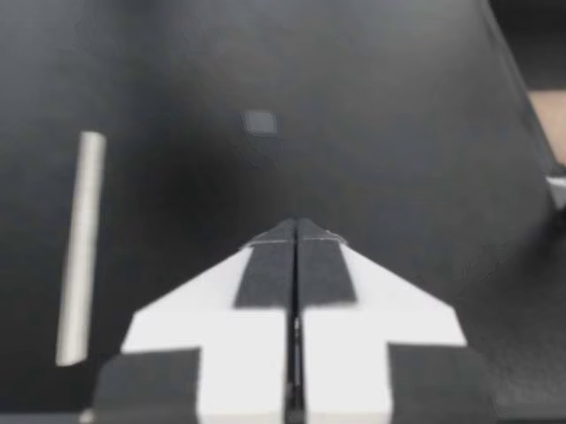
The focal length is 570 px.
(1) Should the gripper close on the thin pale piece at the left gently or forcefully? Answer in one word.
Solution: Gently
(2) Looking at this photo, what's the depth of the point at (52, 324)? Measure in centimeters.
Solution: I'd estimate 27.7 centimeters.
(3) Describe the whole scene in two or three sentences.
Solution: The camera looks over a pair of black and white gripper fingers towards a dark, mostly empty surface. A long, thin, pale piece lies on the left and a small grey square sits further away near the middle. At the right edge, part of a tan and whitish object can be seen, and the picture is rather blurry.
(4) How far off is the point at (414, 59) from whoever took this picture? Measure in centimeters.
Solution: The depth is 42.3 centimeters.
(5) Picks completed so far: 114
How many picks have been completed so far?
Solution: 114 picks
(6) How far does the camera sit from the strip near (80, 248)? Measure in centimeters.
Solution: Close to 30.0 centimeters.
